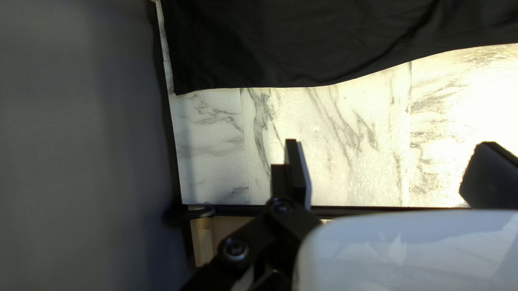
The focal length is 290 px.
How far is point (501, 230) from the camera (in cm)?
7.2
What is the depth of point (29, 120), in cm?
36.5
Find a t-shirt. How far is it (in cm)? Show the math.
Location: (324, 43)
Edge pixels: (169, 47), (474, 47)
Apparent size = 474 - 169 = 305 px
True size ~ 53.9 cm
Distance from the camera = focal length * true size / apparent size = 290 * 53.9 / 305 = 51.2 cm
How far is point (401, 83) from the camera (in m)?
0.502
